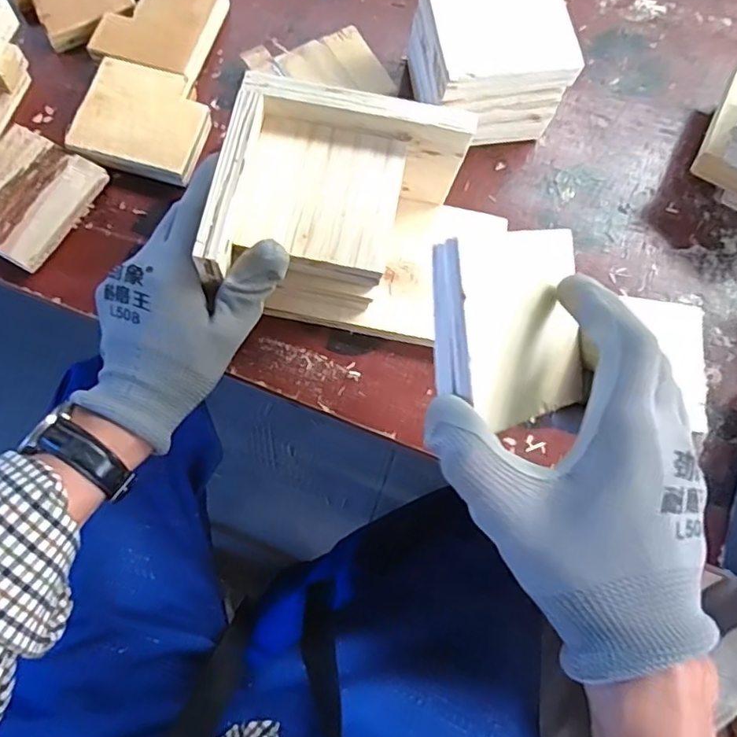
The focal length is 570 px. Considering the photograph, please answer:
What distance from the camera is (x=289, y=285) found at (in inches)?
14.75

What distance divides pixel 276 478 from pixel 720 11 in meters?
0.82

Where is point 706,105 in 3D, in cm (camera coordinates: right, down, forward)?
(26.6, -20.9, 48.0)

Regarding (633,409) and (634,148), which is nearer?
(633,409)

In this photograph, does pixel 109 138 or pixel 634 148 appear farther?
pixel 634 148

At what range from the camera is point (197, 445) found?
557mm

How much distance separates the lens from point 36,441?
301 millimetres

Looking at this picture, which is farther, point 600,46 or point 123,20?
point 600,46

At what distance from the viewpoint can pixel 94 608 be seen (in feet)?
1.32

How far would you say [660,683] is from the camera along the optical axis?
0.756 ft

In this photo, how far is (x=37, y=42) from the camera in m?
0.43

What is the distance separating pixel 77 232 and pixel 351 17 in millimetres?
287

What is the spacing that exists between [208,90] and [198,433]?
31.4 centimetres

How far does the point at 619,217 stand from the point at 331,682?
1.356ft

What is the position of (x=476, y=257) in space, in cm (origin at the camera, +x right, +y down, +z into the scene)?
(5.3, -5.6, 29.3)

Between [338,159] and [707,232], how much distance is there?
291mm

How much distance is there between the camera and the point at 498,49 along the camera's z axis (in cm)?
38.3

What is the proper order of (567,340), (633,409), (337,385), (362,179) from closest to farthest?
(633,409) < (567,340) < (362,179) < (337,385)

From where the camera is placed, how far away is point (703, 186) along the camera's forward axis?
0.46m

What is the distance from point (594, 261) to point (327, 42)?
261 millimetres

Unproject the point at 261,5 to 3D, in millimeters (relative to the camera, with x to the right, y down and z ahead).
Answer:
(-91, -303, 467)

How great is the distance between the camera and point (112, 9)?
16.74 inches

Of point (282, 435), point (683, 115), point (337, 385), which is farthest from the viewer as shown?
point (282, 435)
